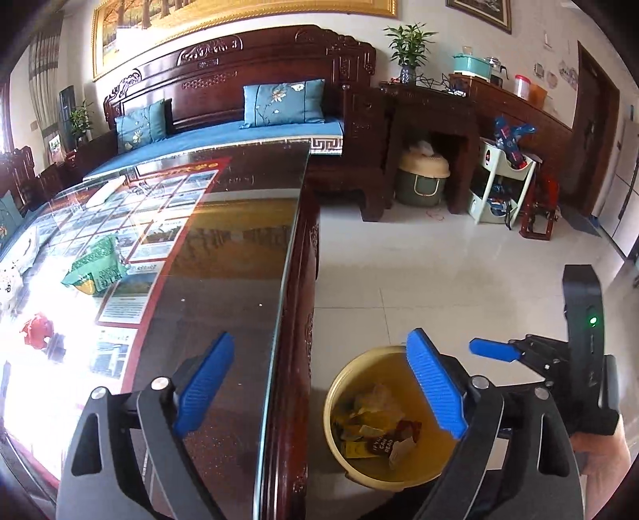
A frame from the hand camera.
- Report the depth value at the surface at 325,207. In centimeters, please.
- 135.4 cm.
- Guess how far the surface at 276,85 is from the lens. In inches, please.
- 46.0 in.
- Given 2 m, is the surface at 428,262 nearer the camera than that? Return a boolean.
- True
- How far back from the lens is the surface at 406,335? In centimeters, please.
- 78.1 cm.
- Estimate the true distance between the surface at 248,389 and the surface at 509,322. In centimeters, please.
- 106.5 cm.
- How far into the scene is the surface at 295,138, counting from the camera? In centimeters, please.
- 99.2 cm.
